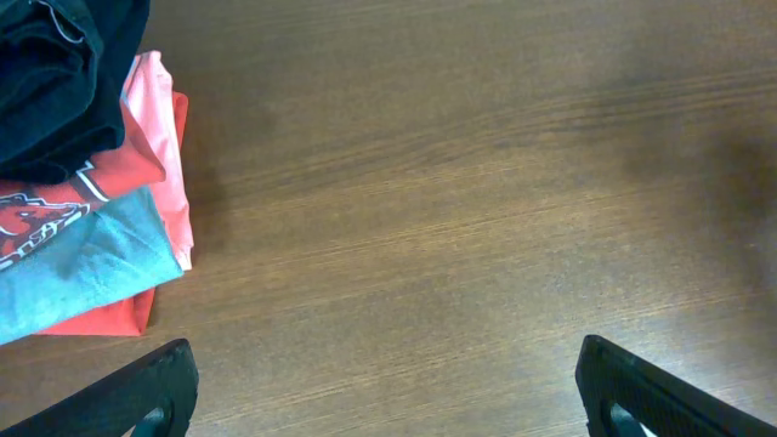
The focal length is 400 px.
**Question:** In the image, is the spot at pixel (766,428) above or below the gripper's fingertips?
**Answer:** The spot at pixel (766,428) appears below the gripper's fingertips in the image.

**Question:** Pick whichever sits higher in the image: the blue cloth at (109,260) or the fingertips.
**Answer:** The blue cloth at (109,260) is higher in the image.

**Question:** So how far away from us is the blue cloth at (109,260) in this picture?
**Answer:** Roughly 10.7 inches.

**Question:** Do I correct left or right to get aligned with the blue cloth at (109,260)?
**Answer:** That's left.

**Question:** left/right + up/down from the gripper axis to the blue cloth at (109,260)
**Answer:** Move the gripper 7.7 inches to the left and 2.9 inches down.

